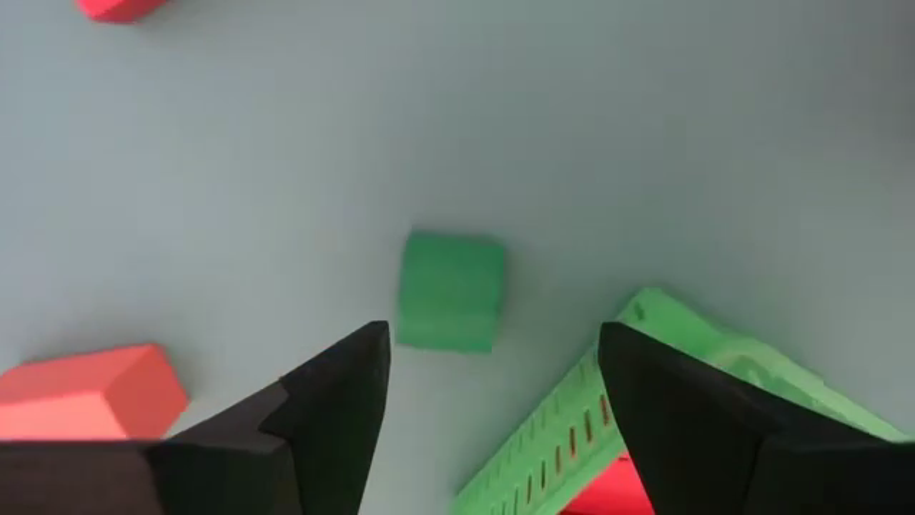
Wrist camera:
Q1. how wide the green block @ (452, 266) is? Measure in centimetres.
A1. approximately 3.0cm

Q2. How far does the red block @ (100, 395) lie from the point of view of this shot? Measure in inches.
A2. approximately 5.7in

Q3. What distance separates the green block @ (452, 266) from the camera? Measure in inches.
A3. approximately 5.4in

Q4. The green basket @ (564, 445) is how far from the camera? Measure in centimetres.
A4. approximately 14.4cm

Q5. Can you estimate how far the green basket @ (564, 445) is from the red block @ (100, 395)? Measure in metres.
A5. approximately 0.146m

